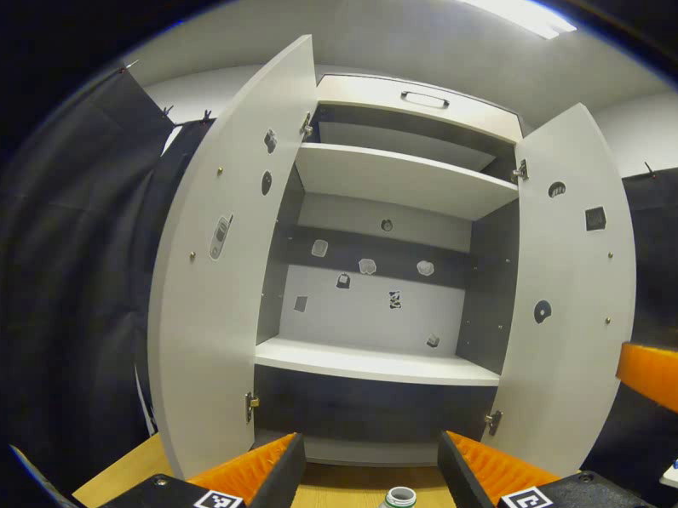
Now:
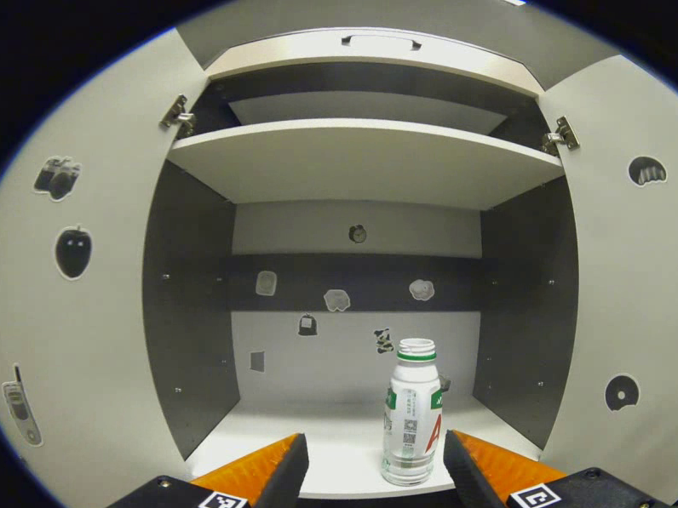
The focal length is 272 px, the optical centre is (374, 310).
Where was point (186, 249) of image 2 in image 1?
[284, 211]
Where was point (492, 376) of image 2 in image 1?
[469, 335]
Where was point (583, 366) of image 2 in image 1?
[522, 303]
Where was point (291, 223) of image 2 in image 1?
[343, 212]
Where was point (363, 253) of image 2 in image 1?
[389, 238]
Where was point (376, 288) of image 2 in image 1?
[395, 263]
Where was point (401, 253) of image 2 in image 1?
[414, 242]
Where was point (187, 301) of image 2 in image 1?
[277, 243]
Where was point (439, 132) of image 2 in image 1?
[449, 168]
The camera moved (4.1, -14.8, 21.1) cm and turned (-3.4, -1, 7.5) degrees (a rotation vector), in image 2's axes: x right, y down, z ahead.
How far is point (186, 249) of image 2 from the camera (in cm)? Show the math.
Match in image 1: (284, 211)
Lens distortion: too large to triangulate
Estimated depth ≈ 29.3 cm
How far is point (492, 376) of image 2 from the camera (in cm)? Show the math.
Match in image 1: (469, 335)
Lens distortion: too large to triangulate
Estimated depth ≈ 46.5 cm
